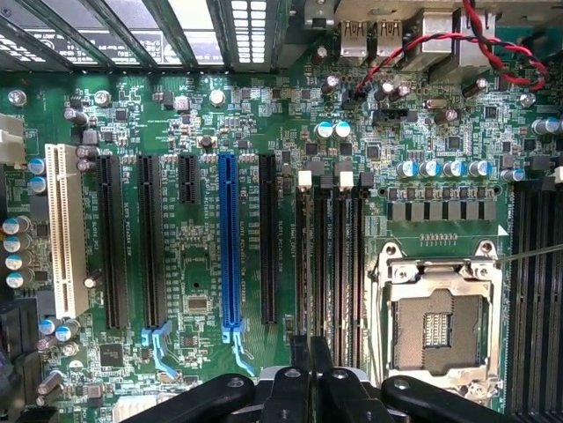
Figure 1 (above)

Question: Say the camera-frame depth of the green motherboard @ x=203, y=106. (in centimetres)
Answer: approx. 18.1 cm

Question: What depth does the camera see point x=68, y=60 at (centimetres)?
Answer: approx. 16.4 cm

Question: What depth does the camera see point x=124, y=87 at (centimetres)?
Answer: approx. 17.8 cm

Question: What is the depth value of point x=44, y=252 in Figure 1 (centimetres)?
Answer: approx. 18.1 cm

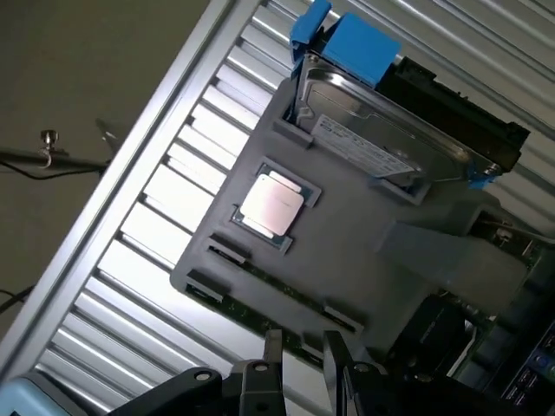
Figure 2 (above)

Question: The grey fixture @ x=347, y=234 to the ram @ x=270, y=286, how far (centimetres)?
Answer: approx. 8.1 cm

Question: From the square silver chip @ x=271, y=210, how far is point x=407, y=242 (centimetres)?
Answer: approx. 10.6 cm

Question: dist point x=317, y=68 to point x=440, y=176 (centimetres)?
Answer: approx. 8.8 cm

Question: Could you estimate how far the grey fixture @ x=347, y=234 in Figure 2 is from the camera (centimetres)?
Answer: approx. 29.3 cm

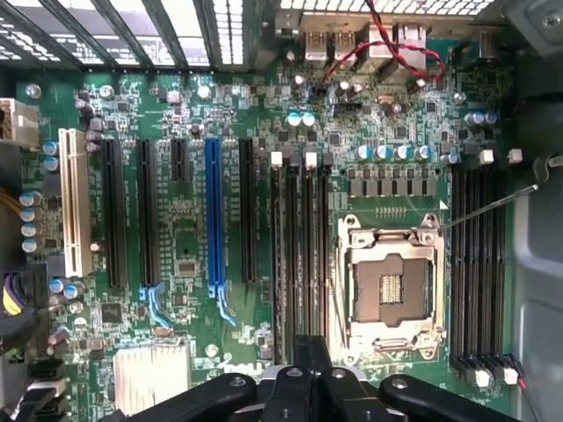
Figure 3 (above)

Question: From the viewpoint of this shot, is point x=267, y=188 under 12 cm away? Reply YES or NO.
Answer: NO

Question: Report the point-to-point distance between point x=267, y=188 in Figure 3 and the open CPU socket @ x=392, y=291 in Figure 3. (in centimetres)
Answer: approx. 11.0 cm

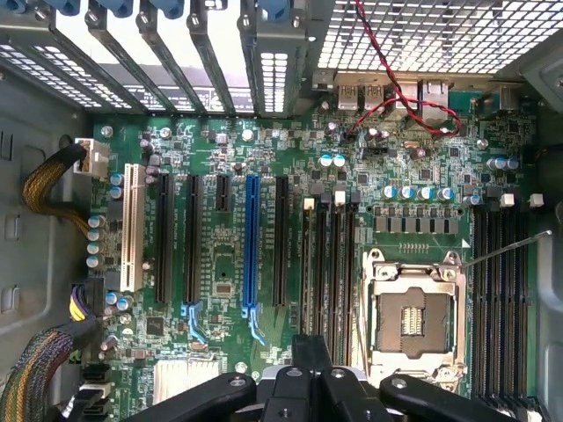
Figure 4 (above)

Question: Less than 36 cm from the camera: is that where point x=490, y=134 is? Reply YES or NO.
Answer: YES

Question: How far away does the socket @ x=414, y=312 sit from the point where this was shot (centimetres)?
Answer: approx. 24.6 cm

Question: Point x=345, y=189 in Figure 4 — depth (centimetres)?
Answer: approx. 24.8 cm

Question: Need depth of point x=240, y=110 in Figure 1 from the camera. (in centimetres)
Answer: approx. 18.3 cm

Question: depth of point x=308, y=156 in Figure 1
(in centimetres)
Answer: approx. 18.7 cm

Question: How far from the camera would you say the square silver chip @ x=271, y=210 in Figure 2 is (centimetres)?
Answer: approx. 27.9 cm

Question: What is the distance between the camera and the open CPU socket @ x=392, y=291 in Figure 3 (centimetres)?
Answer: approx. 23.5 cm

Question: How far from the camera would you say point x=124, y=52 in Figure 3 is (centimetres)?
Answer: approx. 19.0 cm

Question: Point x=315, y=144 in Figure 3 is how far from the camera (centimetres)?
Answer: approx. 22.5 cm

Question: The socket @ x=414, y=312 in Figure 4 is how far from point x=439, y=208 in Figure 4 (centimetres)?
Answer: approx. 7.7 cm

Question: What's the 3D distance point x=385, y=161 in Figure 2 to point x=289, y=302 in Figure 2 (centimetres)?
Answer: approx. 14.9 cm

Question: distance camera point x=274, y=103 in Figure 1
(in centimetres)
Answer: approx. 18.3 cm

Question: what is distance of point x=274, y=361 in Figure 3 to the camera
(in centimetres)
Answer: approx. 22.8 cm

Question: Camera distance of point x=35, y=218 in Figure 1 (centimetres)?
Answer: approx. 17.8 cm

